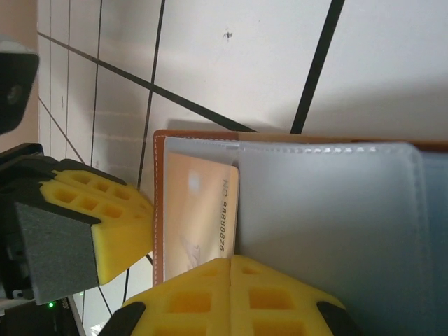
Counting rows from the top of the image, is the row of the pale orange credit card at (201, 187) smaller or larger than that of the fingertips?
smaller
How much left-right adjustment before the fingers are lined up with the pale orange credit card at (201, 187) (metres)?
0.01 m left
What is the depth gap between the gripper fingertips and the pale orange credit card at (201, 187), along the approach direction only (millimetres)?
around 25 mm
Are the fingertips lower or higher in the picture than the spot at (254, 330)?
higher
